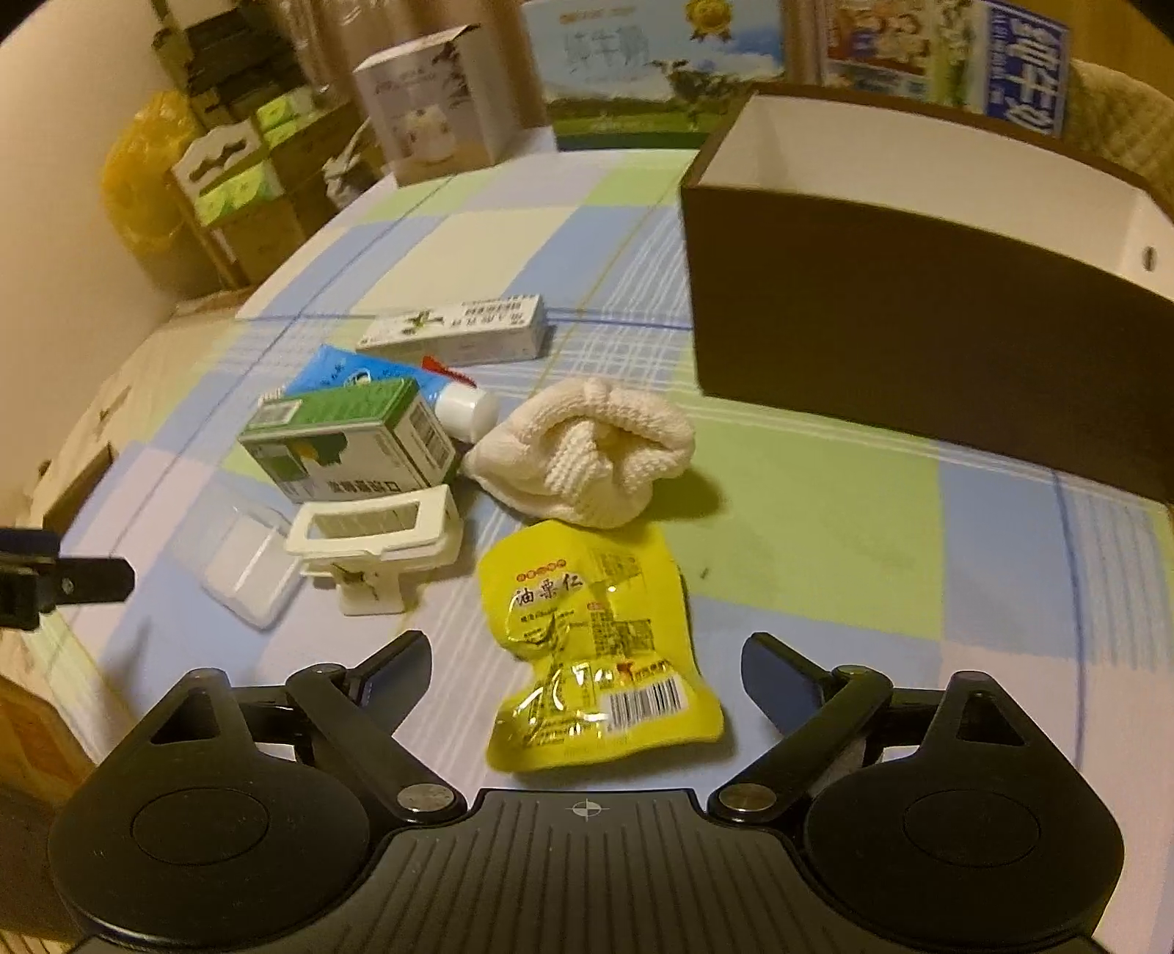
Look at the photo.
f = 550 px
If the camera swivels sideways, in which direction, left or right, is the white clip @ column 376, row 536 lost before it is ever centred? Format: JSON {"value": "right"}
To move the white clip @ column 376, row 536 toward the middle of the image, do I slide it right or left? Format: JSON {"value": "right"}
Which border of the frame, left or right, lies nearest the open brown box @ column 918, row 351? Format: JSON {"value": "right"}
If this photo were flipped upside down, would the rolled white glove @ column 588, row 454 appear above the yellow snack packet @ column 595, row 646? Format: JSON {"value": "no"}
